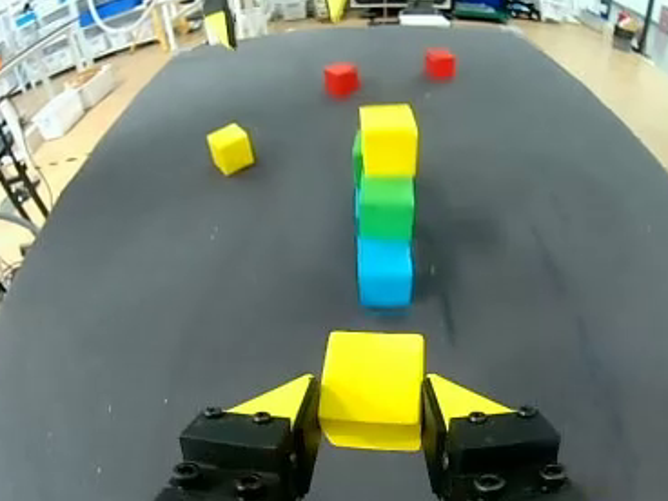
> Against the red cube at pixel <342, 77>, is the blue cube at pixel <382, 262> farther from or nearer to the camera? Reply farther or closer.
closer
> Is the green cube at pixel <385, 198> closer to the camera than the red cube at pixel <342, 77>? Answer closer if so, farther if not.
closer
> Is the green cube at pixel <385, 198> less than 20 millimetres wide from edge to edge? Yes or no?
no
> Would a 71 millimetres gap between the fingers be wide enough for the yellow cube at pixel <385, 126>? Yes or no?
yes
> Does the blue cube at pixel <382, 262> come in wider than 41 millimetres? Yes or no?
no
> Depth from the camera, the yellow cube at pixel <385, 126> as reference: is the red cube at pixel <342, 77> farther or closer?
farther
